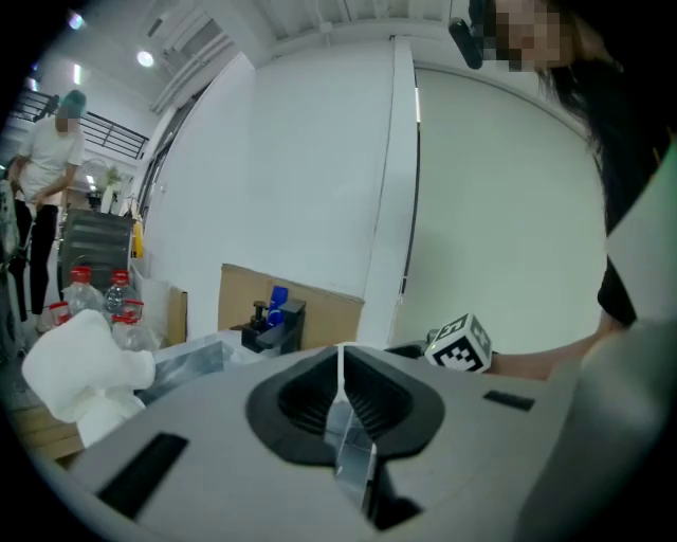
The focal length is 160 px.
Question: Looking at this photo, what's the depth of the black tap at (289, 326)?
[1] 35.4 cm [2] 16.7 cm
Answer: 1

Question: Looking at this photo, what's the depth of the spot at pixel (275, 303)?
[1] 15.4 cm [2] 44.5 cm [3] 26.1 cm [4] 75.6 cm
Answer: 2

Question: depth from camera for the spot at pixel (340, 281)
[1] 11.2 cm [2] 17.9 cm [3] 45.7 cm [4] 28.6 cm
Answer: 3

Question: Which of the brown cardboard sheet at (323, 307) and the spot at pixel (410, 299) is at the front, depth-wise?
[1] the brown cardboard sheet at (323, 307) [2] the spot at pixel (410, 299)
Answer: 1

Question: dist the black tap at (289, 326) to the brown cardboard sheet at (323, 307)?
[1] 21.3 cm [2] 12.0 cm
Answer: 2

Question: In this picture, how far from the camera is the spot at pixel (286, 143)?
[1] 92.0 cm [2] 54.1 cm [3] 31.7 cm [4] 156.7 cm
Answer: 2

